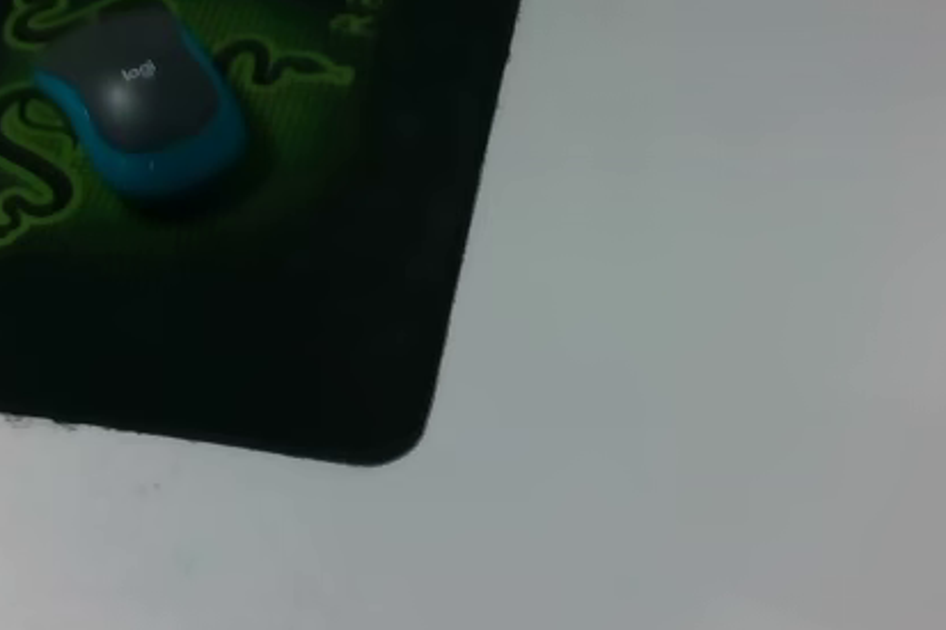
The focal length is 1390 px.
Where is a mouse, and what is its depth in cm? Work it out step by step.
Position in the image: (156, 117)
Edges: (90, 24), (202, 183)
Size in pixels = sqrt((202 - 90)^2 + (183 - 24)^2) = 194 px
Physical size ≈ 7.0 cm
Depth = focal length * physical size / size in pixels = 1390 * 7.0 / 194 = 50.2 cm
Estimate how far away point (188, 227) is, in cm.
47.5
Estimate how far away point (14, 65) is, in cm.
53.3
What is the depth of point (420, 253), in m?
0.46
